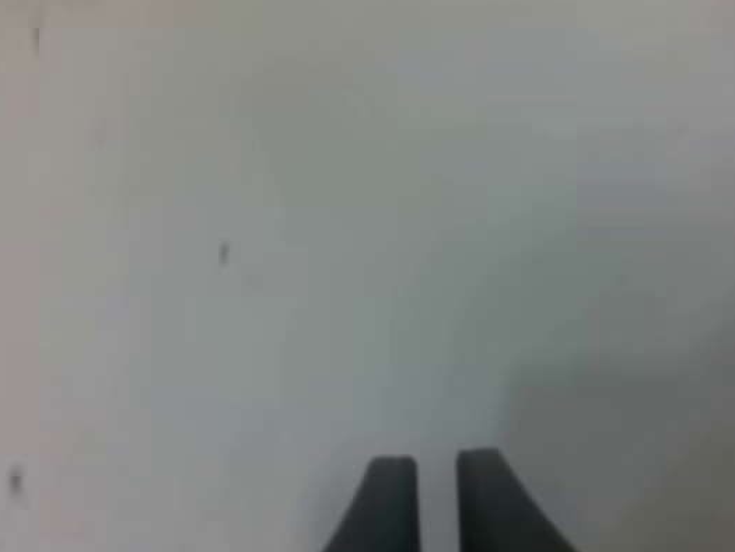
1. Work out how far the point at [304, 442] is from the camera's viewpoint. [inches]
7.0 in
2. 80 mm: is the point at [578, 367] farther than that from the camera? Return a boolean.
true
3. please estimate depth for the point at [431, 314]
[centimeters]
17.7 cm
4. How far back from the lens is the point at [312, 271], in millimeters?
181 mm
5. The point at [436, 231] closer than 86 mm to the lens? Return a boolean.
false
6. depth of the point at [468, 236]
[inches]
7.0 in
